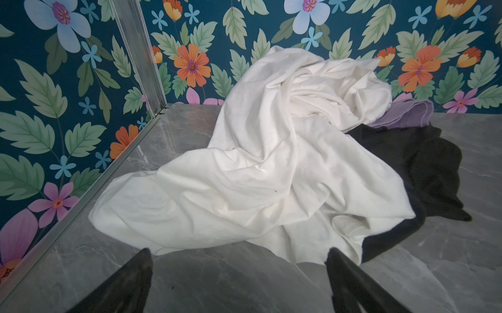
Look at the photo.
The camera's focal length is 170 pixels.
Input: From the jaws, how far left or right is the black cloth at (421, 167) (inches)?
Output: About 7.9in to the right.
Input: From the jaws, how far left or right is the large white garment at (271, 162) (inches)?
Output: About 1.5in to the right.
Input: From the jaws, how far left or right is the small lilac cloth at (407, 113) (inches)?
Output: About 8.1in to the right.
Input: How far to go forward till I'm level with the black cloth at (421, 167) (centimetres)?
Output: Roughly 10.4cm.
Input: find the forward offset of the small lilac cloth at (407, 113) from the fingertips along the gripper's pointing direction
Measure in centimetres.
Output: 15.0cm.
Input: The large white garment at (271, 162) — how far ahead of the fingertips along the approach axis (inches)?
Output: Around 4.7in forward.
